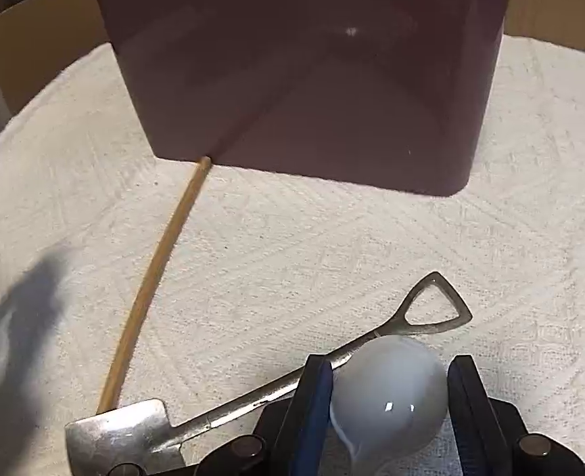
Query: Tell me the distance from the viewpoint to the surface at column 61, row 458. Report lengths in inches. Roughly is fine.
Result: 5
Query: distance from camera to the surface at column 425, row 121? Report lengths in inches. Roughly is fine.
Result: 6
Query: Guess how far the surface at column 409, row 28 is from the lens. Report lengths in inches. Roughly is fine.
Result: 5
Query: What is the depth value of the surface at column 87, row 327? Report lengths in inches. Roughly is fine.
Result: 6
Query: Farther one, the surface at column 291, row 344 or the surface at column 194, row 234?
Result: surface at column 194, row 234
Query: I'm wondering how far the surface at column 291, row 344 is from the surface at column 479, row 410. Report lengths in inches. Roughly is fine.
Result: 3
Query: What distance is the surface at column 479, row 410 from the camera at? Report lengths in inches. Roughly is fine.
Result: 3
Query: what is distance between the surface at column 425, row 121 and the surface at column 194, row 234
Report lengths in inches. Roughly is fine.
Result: 4
